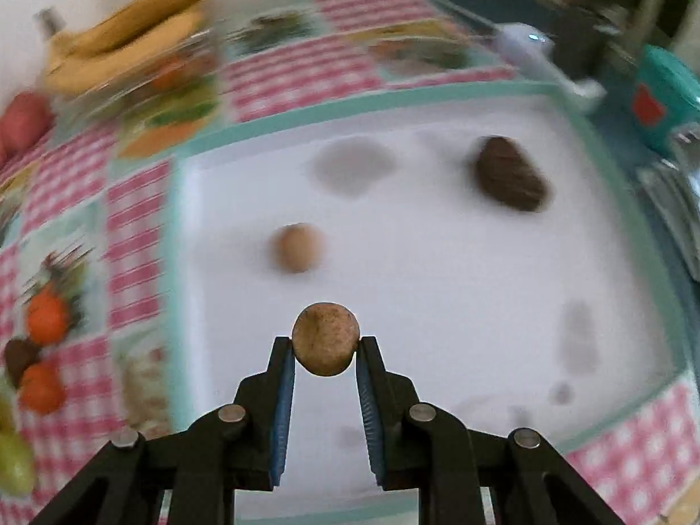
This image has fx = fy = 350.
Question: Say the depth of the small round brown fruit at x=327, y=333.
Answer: 10.9 centimeters

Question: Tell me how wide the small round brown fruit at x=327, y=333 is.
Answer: 2.2 centimeters

